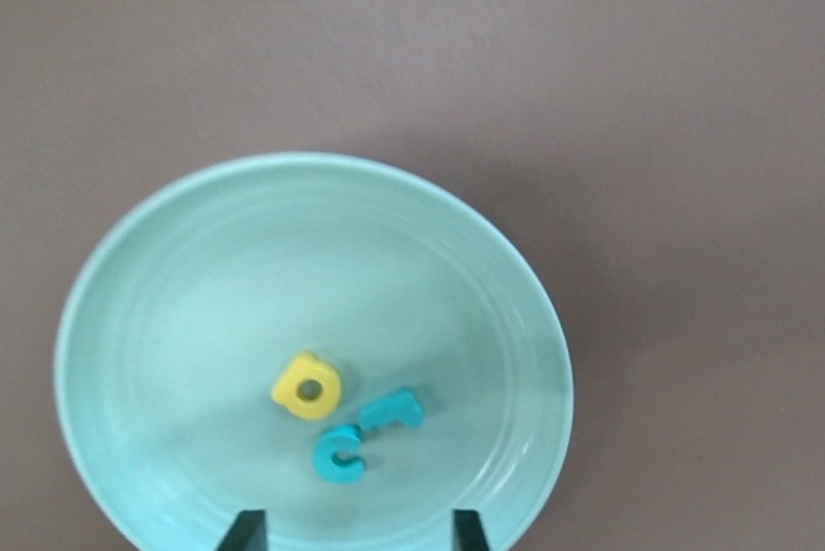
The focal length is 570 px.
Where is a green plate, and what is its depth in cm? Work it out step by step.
Pixel: (213, 272)
Edges: (77, 280), (553, 485)
Size in pixels = sqrt((553 - 77)^2 + (485 - 280)^2) = 518 px
True size ≈ 19.3 cm
Distance = focal length * true size / size in pixels = 570 * 19.3 / 518 = 21.2 cm
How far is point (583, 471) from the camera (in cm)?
25.5
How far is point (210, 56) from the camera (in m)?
0.202
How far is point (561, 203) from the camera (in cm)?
21.8
